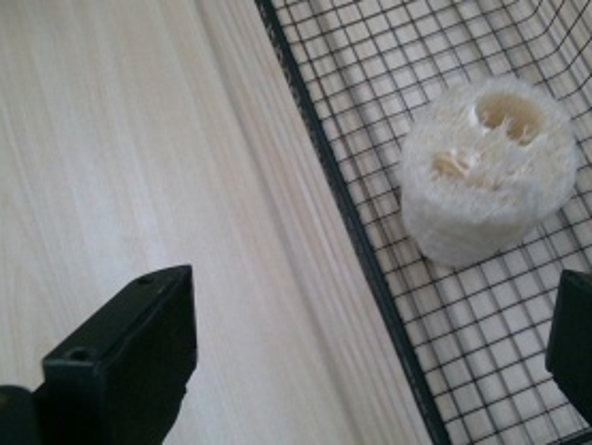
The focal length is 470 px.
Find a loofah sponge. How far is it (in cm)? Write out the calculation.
Position in the image: (488, 163)
Opposite edges: (433, 101), (528, 228)
Size in pixels = sqrt((528 - 433)**2 + (228 - 101)**2) = 159 px
Real size ~ 5.9 cm
Distance from the camera = focal length * real size / size in pixels = 470 * 5.9 / 159 = 17.4 cm
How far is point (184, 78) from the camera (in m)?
0.27
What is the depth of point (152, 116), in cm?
26.6
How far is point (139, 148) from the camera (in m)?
0.26
